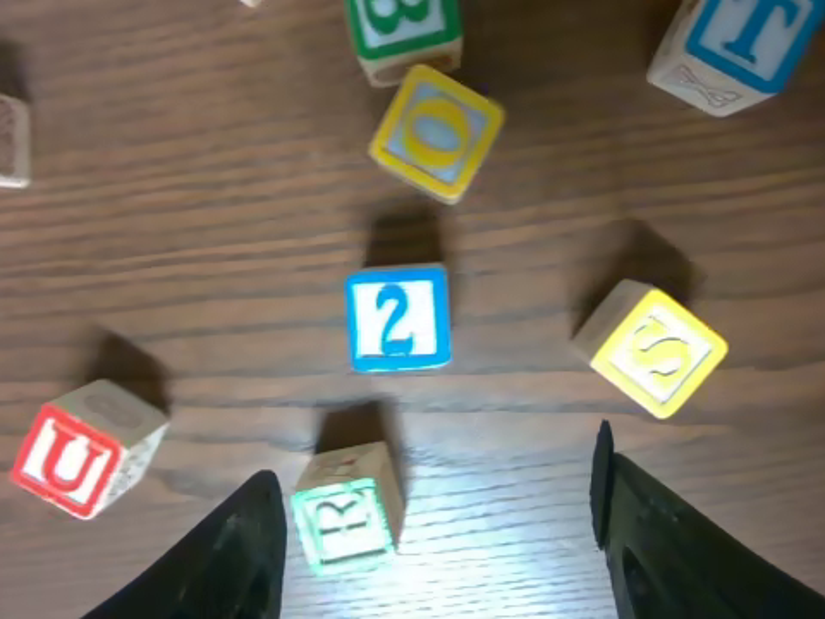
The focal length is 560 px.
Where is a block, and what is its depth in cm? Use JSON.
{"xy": [439, 129], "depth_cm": 15.8}
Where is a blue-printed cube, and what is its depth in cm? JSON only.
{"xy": [396, 298], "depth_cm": 16.6}
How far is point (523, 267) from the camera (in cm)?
19.3
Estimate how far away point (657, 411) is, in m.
0.168
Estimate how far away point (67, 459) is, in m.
0.177
